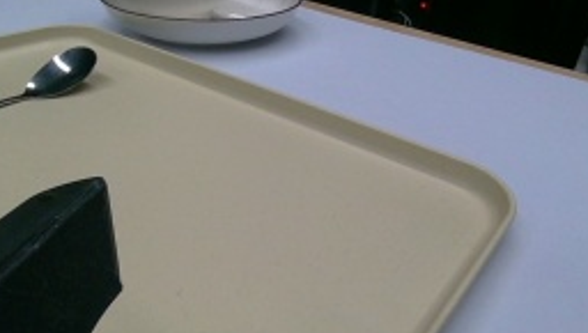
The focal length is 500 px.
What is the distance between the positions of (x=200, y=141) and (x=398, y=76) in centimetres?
17.9

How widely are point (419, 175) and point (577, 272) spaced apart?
85 millimetres

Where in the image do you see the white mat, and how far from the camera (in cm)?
(361, 233), 21.9 cm

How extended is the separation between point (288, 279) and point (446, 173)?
10.5 centimetres

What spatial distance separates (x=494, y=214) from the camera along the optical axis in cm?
22.6

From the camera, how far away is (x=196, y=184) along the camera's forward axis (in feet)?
0.80

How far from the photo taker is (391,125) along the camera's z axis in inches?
12.43

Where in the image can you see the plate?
(258, 5)

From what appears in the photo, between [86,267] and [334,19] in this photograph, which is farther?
[334,19]

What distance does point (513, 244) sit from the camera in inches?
8.77

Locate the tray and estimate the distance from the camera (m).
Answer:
(288, 244), 0.211 m

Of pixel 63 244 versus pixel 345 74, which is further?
pixel 345 74

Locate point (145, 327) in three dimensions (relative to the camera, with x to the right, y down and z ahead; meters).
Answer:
(-0.051, 0.056, 0.174)

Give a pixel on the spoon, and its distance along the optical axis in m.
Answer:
(58,72), 0.321 m

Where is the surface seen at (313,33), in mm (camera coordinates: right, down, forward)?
(18, -122, 460)

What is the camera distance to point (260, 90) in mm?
315

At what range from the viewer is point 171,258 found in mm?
202

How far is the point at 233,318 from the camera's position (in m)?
0.18

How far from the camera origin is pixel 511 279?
20.4 centimetres

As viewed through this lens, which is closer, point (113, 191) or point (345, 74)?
point (113, 191)

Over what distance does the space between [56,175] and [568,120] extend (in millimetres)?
320
